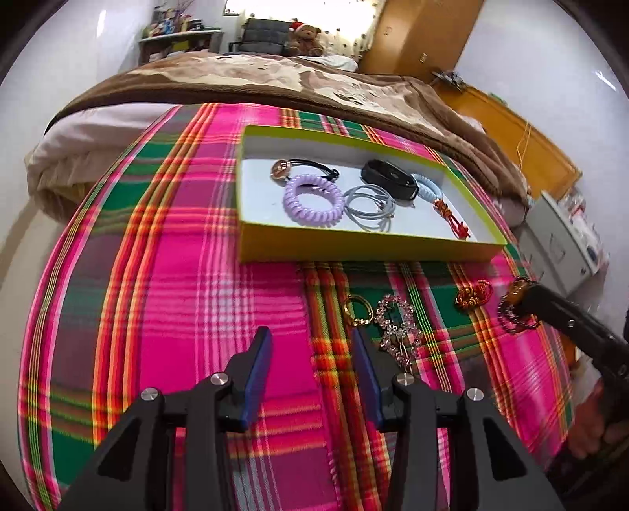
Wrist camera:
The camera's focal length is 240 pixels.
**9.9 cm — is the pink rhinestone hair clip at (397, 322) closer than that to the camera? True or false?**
False

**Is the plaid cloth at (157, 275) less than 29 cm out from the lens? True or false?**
True

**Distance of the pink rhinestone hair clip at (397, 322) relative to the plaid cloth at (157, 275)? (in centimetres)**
~15.8 cm

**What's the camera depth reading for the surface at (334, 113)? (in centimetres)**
~45.4 cm

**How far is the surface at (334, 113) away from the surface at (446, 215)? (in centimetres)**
~36.9 cm

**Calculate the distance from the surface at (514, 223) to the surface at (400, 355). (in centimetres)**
~96.3 cm

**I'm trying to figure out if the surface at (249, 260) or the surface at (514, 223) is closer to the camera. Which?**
The surface at (249, 260)

